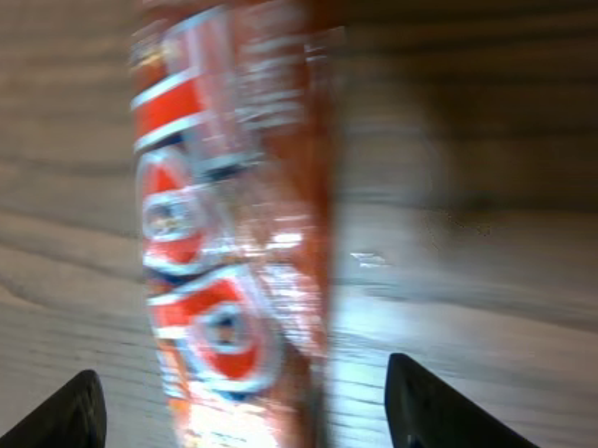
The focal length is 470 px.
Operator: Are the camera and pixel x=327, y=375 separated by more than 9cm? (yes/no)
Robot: yes
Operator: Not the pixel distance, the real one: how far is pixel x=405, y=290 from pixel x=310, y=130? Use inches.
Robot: 2.0in
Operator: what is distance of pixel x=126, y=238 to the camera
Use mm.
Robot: That's 140mm.
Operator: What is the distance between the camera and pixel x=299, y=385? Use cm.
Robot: The camera is 12.0cm from pixel x=299, y=385.
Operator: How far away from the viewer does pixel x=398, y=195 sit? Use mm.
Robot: I'd say 119mm.
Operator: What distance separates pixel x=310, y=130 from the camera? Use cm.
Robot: Depth: 10.5cm.
